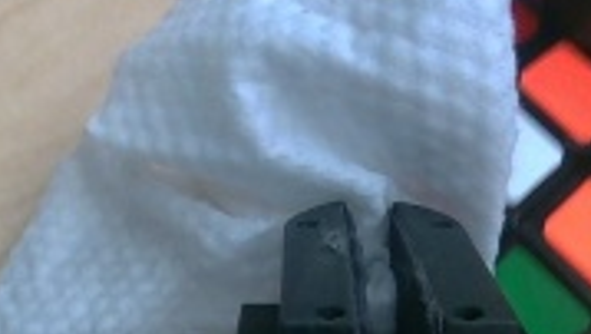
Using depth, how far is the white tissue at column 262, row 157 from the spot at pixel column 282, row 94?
8 millimeters
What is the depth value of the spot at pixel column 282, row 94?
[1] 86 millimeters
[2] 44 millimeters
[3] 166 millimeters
1
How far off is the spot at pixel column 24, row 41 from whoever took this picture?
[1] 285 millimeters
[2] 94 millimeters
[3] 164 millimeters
3
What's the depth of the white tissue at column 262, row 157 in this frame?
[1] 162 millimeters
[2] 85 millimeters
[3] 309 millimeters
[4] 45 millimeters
2
